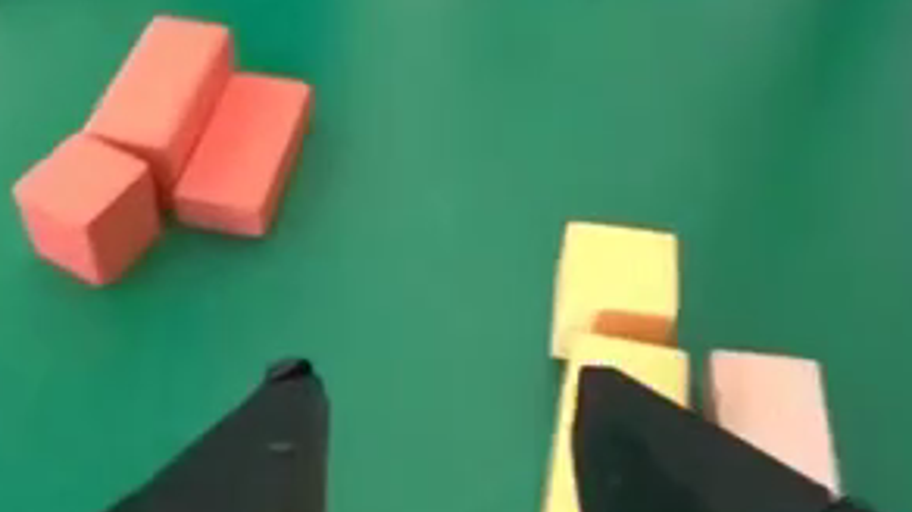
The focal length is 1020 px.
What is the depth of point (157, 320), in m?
0.306
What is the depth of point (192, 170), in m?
0.325
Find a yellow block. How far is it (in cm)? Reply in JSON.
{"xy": [619, 263], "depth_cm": 27.9}
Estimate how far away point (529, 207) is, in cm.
33.5
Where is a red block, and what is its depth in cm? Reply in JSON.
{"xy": [223, 195], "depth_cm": 31.8}
